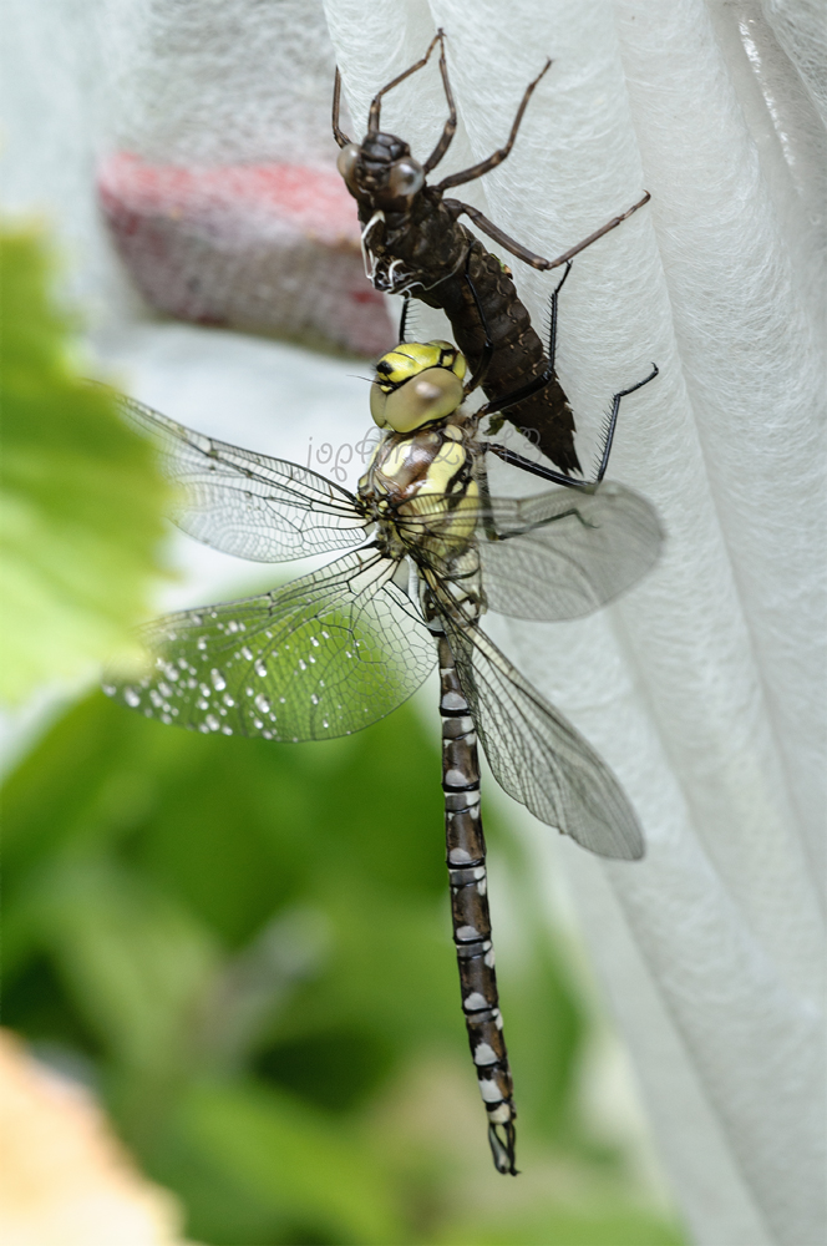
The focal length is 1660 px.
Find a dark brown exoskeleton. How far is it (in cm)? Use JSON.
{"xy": [460, 267], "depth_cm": 13.1}
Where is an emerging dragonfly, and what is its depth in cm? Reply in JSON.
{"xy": [404, 628], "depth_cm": 16.0}
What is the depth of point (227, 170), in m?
0.180
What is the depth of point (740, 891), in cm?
15.9
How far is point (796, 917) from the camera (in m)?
0.158
